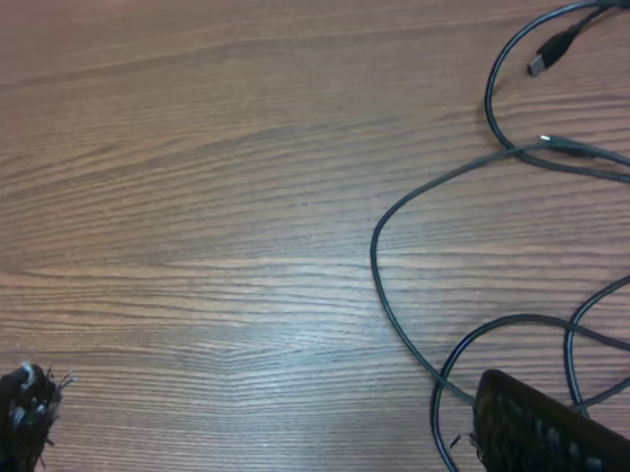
Tell me how far into the scene point (471, 156) sits, measured from the camera.

Roughly 36.2 cm

Going by depth from the camera, is point (187, 68) the nearer one relative to point (332, 258)? (yes/no)

No

From the camera, how far is point (205, 213)?

Roughly 36.6 cm

Which is further off, point (605, 75) or point (297, 430)?

Point (605, 75)

Can you measure point (358, 81) to point (471, 156)?

Roughly 11.9 cm

